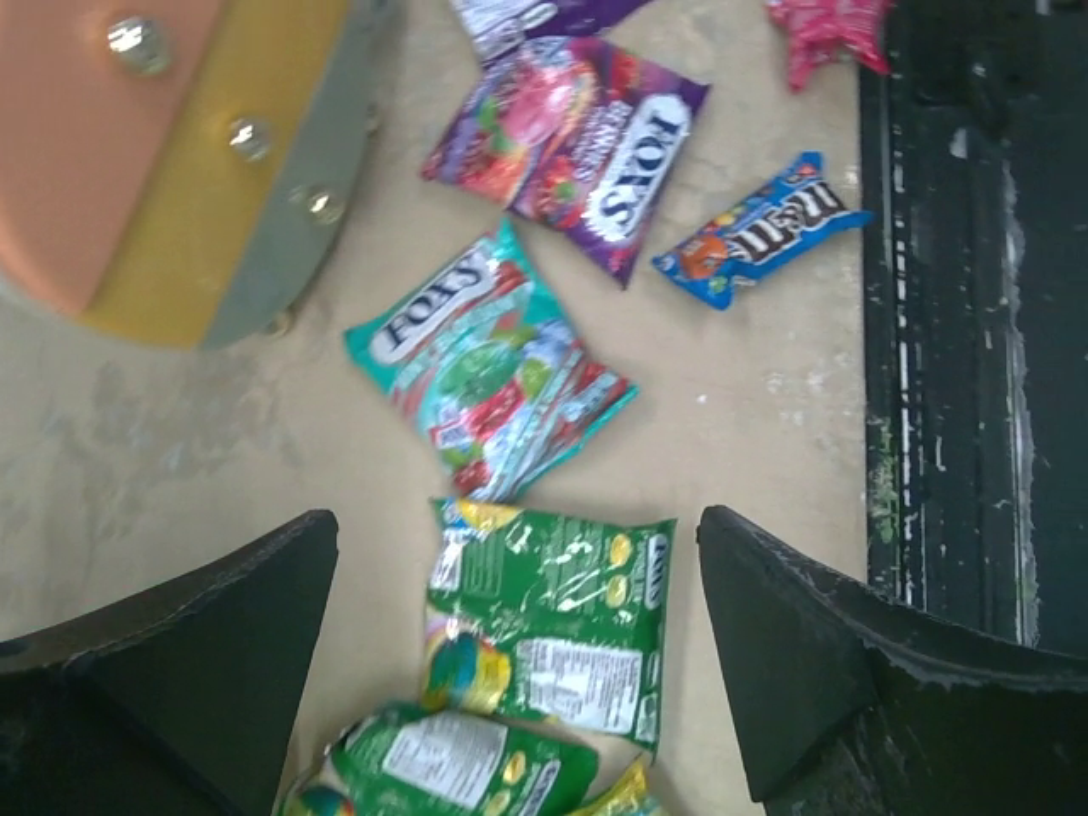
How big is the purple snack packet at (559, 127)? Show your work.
Physical span ≈ 13.2 cm
Endpoints: (478, 83), (661, 184)
Apparent span = sqrt((661 - 478)^2 + (184 - 83)^2) = 209 px
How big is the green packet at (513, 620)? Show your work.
Physical span ≈ 14.0 cm
Endpoints: (426, 612), (661, 636)
Apparent span = sqrt((661 - 426)^2 + (636 - 612)^2) = 236 px
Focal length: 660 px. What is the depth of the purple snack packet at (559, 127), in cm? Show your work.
Depth = focal length * physical span / apparent span = 660 * 13.2 / 209 = 41.7 cm
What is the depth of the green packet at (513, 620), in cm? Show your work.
Depth = focal length * physical span / apparent span = 660 * 14.0 / 236 = 39.2 cm
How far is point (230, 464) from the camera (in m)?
0.455
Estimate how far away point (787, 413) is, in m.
0.406
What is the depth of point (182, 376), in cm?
46.6
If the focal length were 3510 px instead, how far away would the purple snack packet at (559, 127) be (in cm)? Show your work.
Depth = focal length * physical span / apparent span = 3510 * 13.2 / 209 = 221.7 cm
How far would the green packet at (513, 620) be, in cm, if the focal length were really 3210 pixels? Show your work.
Depth = focal length * physical span / apparent span = 3210 * 14.0 / 236 = 190.4 cm
